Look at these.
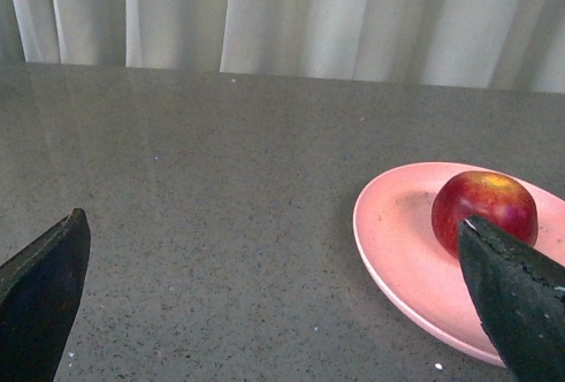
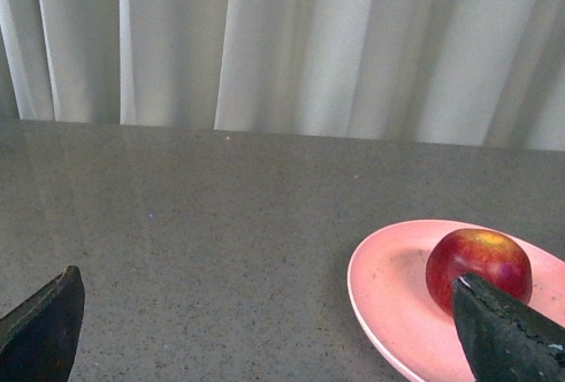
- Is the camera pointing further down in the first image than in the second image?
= yes
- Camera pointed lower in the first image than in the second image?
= yes
